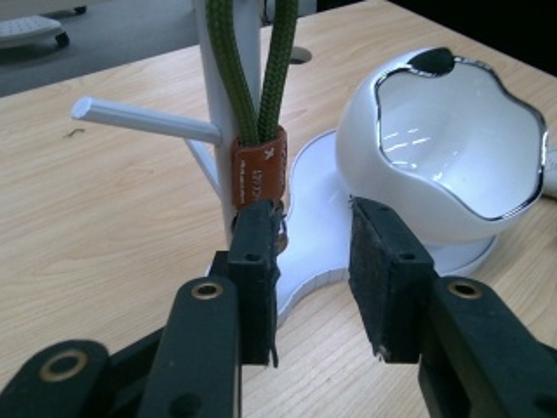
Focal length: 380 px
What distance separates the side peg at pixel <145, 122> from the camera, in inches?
4.6 inches
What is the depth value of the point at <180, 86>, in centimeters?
42.0 centimeters
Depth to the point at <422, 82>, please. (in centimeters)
27.2 centimeters
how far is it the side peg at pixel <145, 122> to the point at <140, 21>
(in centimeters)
210.7 centimeters
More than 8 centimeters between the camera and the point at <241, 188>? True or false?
true
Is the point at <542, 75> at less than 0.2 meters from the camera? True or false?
false
